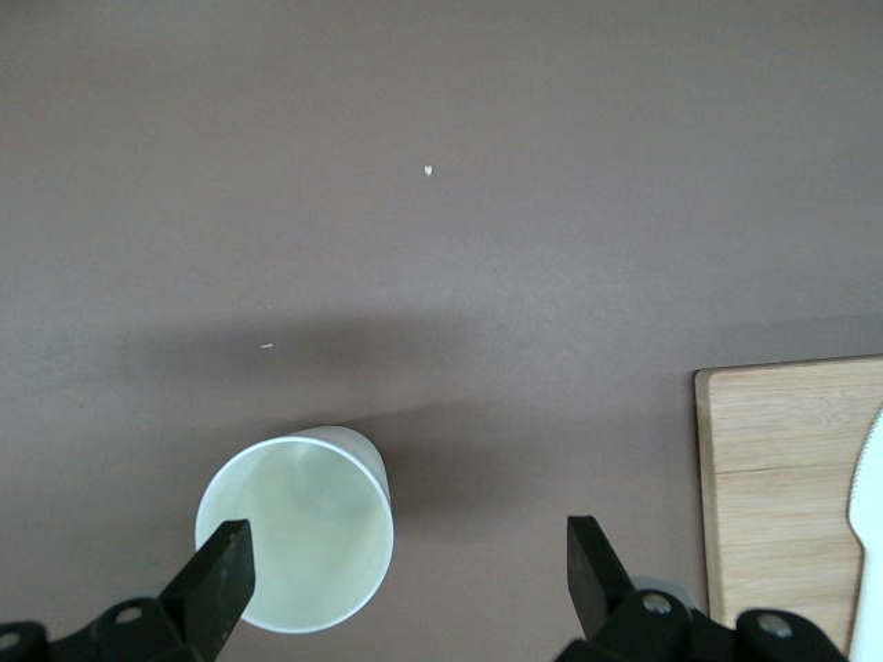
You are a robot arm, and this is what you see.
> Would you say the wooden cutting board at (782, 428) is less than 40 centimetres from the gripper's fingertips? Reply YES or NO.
YES
